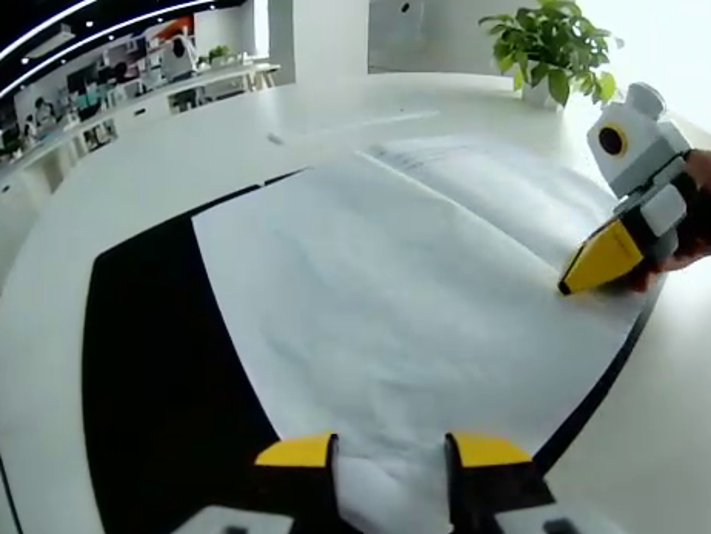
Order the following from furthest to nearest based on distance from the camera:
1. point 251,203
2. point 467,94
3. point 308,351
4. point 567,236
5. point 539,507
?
point 467,94
point 251,203
point 567,236
point 308,351
point 539,507

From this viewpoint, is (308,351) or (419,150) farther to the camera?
(419,150)

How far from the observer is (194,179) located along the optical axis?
342 mm

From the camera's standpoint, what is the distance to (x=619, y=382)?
122mm

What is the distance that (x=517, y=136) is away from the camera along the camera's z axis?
1.425ft

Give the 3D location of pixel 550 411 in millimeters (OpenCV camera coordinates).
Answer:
(86, 65, 116)

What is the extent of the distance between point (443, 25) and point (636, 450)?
3.30 metres

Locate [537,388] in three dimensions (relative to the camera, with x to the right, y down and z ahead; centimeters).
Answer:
(8.3, 5.6, 12.5)

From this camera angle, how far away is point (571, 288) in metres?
0.15

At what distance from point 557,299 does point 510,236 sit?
0.202 ft

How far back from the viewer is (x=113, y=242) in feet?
0.84

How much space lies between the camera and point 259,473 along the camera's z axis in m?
0.08

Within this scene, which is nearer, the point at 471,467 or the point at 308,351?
the point at 471,467

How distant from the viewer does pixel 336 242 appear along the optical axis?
0.715ft

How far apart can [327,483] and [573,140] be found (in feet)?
2.01

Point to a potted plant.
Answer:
(551, 40)

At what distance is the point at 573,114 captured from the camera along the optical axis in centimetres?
68.3

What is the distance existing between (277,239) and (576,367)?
20.5cm
